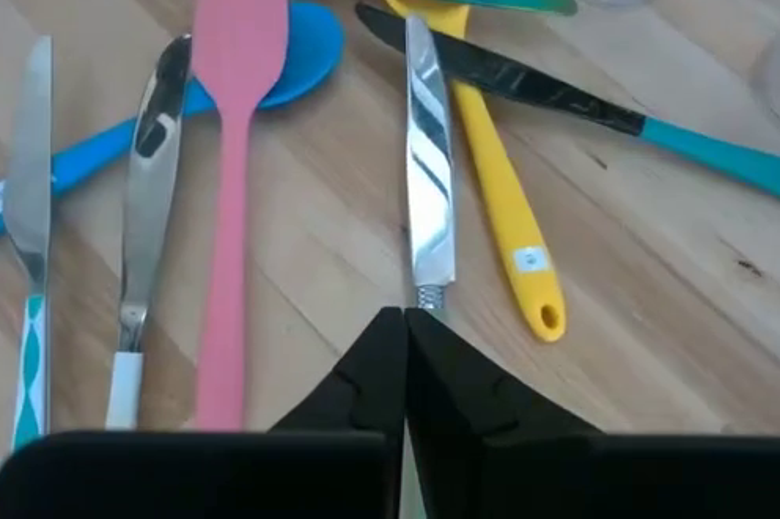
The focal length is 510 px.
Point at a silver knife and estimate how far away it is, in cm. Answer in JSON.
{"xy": [151, 181], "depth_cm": 20.4}
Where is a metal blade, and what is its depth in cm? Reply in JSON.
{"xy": [29, 170], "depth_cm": 20.2}
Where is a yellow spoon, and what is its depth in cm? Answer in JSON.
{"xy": [524, 255], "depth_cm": 20.0}
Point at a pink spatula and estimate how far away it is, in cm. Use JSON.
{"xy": [241, 8], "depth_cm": 21.6}
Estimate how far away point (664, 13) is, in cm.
24.5
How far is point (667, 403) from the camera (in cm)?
19.8
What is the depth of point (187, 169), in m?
0.218
